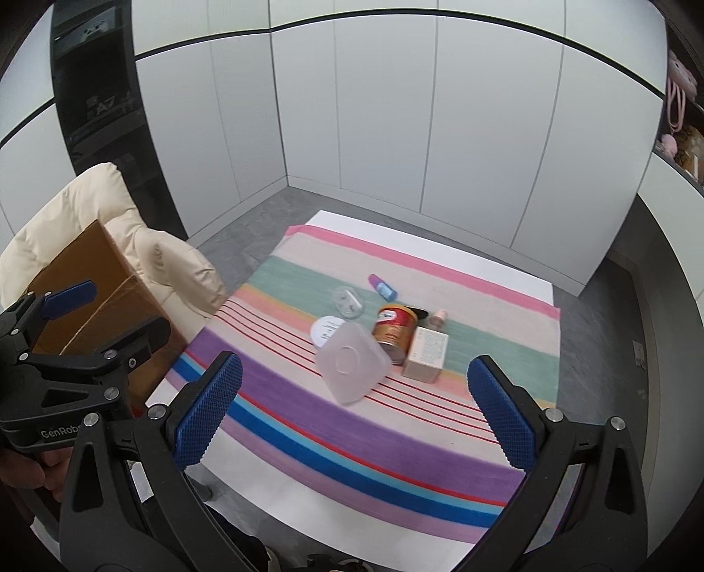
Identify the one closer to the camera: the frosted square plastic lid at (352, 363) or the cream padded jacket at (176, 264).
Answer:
The frosted square plastic lid
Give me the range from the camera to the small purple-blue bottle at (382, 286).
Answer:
43.2 cm
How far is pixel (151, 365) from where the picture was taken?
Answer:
30.8 cm
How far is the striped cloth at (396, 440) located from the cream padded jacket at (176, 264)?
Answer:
46.9 cm
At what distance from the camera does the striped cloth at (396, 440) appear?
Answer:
28.1 cm
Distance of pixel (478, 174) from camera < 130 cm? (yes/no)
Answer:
Yes
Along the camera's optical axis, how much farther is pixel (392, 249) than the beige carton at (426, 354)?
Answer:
21.0 cm
